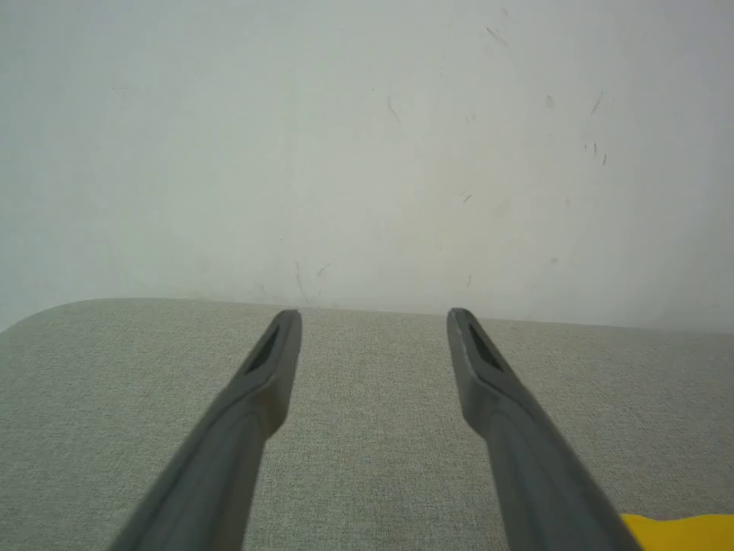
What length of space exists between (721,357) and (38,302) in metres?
0.959

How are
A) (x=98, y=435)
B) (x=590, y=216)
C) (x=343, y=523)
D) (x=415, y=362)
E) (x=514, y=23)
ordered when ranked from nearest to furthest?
(x=343, y=523)
(x=98, y=435)
(x=415, y=362)
(x=514, y=23)
(x=590, y=216)

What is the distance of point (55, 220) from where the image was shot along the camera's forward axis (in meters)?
0.565

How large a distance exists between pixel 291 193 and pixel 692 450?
1.648ft

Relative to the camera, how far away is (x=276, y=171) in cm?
51.7

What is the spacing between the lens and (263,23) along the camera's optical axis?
1.438 feet

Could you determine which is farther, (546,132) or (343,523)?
(546,132)

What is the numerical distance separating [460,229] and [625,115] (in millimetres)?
259

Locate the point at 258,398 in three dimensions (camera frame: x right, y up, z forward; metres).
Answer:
(-0.021, -0.024, 0.075)

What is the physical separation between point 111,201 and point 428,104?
464 mm

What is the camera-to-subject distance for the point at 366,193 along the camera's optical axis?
0.525 metres

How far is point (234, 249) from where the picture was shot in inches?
22.62

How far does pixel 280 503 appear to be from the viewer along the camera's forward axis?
0.728 ft

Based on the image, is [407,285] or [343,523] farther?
[407,285]

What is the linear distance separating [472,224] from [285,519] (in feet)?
1.424

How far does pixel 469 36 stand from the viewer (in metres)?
0.432

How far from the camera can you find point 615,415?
0.960ft

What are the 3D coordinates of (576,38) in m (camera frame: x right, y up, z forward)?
(0.251, 0.285, 0.425)

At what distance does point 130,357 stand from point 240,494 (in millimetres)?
348

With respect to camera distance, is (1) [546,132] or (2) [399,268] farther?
(2) [399,268]

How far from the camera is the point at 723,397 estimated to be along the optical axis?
31.5 cm

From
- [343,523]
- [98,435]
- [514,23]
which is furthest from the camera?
[514,23]

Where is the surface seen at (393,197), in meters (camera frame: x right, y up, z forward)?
(0.036, 0.109, 0.526)
